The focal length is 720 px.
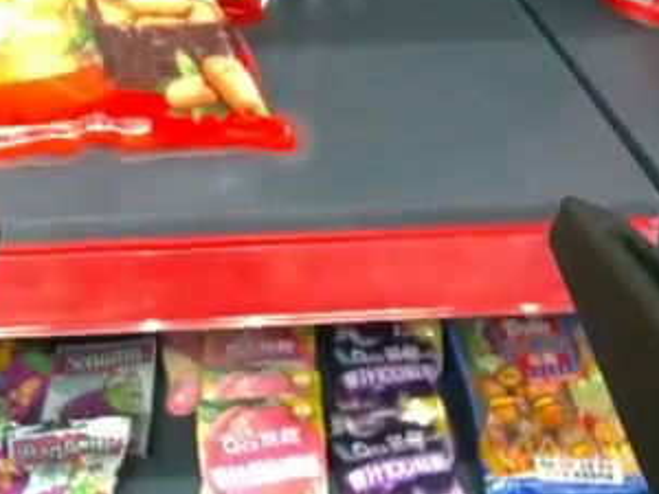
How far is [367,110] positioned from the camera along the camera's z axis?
0.354 m

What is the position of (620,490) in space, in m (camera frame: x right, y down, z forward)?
(0.246, 0.210, 0.654)

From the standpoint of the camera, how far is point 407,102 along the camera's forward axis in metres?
0.363

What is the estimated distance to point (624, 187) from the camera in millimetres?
327

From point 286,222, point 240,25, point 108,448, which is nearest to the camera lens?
point 286,222

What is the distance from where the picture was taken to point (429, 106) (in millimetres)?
361

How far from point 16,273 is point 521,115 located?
245 mm

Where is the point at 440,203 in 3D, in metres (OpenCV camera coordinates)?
(0.045, -0.018, 0.307)

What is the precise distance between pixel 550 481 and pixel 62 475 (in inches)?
16.46

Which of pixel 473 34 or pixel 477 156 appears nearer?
pixel 477 156

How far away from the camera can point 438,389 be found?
0.712 metres

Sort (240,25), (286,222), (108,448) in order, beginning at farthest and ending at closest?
(108,448) > (240,25) > (286,222)

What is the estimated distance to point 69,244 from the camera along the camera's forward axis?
274mm

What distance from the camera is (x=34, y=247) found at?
272 mm

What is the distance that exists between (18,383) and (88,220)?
0.454 meters

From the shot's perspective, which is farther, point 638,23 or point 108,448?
point 108,448

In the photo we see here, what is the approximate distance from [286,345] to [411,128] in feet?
1.340

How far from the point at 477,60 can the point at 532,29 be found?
0.053 metres

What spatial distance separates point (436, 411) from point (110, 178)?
47.3 centimetres

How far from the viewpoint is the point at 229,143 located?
0.321 metres

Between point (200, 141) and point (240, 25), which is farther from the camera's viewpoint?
point (240, 25)

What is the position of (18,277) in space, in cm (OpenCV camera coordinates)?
(-12.3, 1.2, 27.2)

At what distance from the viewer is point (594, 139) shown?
0.352m
